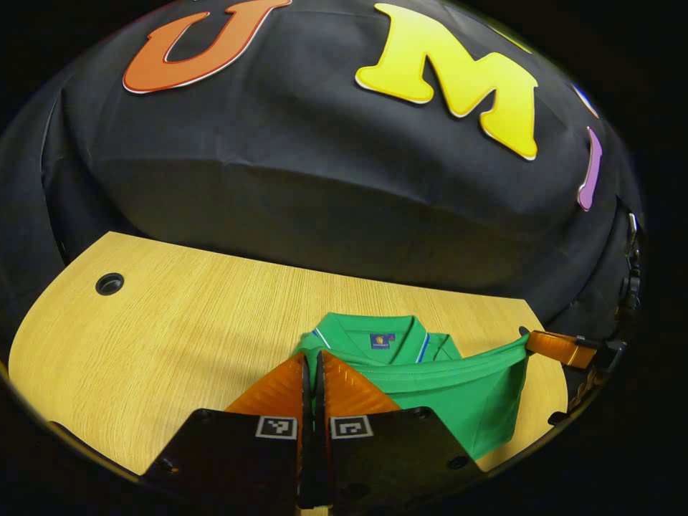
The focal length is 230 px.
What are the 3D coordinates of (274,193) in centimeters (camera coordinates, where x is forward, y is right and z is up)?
(30.3, -9.6, 10.5)

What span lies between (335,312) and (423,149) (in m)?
0.291

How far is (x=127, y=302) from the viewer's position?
0.201 m

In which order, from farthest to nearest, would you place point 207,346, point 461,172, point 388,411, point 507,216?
point 507,216
point 461,172
point 207,346
point 388,411

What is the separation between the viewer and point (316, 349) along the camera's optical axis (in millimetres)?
227

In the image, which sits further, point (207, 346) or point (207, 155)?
point (207, 155)

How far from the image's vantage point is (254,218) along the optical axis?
0.327 m

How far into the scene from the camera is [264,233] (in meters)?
0.345

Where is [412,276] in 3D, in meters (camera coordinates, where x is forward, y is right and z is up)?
(0.419, 0.130, -0.040)

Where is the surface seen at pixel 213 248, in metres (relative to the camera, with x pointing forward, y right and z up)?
(0.357, -0.230, 0.021)

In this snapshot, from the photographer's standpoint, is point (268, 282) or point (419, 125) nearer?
point (419, 125)

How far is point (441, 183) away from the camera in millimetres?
300

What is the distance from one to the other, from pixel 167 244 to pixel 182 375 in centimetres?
28.7

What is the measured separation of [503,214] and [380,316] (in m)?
0.301

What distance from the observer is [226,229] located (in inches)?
13.21

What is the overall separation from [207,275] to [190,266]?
1.56 inches

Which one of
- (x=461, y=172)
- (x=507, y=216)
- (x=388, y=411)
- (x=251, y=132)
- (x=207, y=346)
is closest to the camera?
(x=388, y=411)

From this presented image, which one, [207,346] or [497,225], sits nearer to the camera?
[207,346]

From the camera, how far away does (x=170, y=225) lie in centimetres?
31.9

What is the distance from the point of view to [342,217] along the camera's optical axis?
33.2cm

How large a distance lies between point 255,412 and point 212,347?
18.6 centimetres

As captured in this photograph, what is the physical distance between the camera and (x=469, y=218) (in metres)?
0.337

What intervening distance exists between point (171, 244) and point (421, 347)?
465mm
